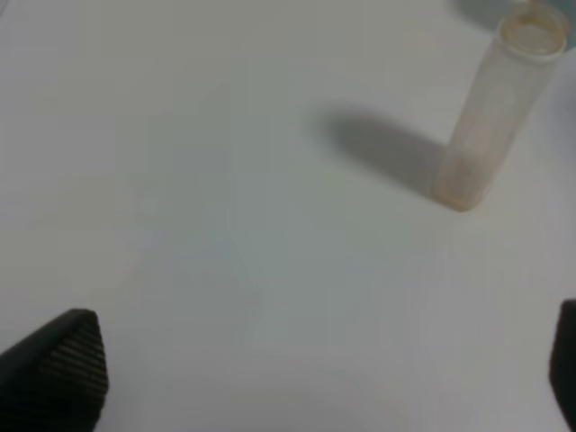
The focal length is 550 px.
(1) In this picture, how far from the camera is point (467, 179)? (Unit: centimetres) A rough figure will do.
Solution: That's 37 cm.
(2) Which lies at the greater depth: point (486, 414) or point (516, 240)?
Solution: Looks like point (516, 240).
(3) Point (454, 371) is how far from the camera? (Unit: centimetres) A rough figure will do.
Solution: That's 32 cm.
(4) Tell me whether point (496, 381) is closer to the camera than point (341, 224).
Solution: Yes.
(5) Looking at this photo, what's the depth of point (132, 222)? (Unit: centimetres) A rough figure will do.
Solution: It's 38 cm away.
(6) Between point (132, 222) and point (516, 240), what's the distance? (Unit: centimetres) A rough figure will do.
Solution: Best guess: 26 cm.
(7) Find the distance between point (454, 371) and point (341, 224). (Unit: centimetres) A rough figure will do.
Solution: I'd say 12 cm.
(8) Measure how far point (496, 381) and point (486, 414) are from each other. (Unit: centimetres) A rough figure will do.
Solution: I get 2 cm.
